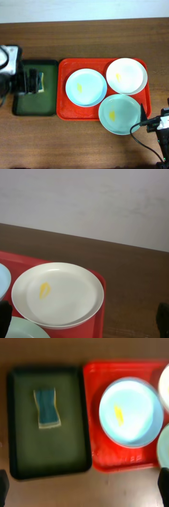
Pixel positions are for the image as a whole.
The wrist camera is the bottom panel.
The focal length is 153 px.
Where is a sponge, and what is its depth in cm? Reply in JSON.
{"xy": [47, 409], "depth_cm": 37.8}
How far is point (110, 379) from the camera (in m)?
0.441
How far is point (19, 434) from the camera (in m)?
0.379
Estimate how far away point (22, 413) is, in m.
0.387
